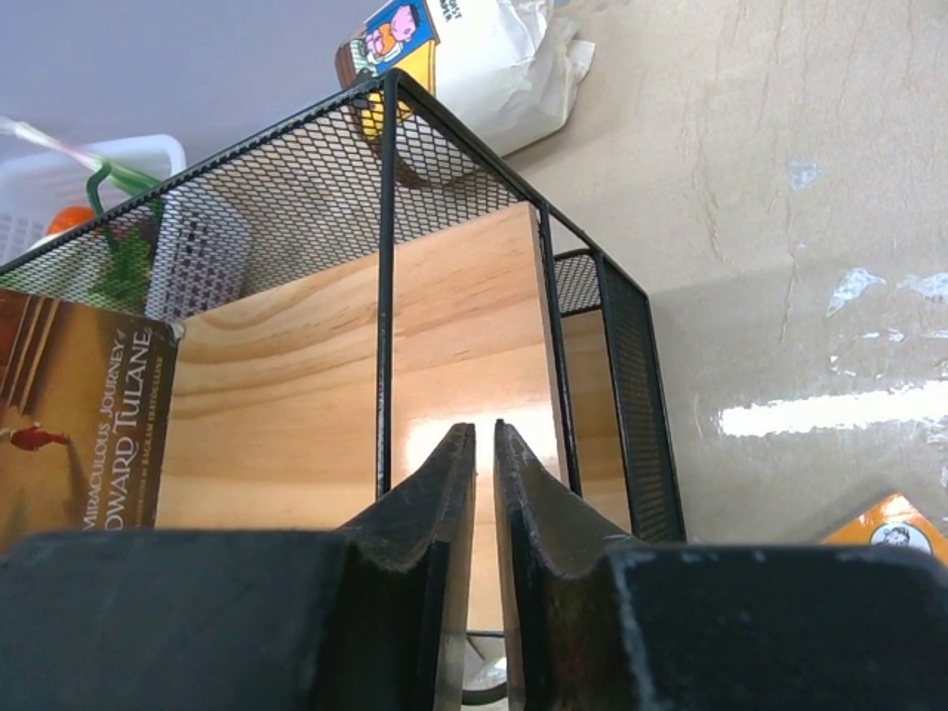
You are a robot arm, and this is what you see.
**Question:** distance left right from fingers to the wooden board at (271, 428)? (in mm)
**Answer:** 96 to the left

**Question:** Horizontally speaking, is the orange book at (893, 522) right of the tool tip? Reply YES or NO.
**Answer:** YES.

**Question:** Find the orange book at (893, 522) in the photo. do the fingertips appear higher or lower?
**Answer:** Higher.

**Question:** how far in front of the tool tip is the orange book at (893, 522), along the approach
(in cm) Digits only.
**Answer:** 3.3

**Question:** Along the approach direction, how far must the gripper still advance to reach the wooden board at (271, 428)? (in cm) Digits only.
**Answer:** 6.5

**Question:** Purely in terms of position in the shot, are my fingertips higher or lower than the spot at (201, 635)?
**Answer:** Higher.

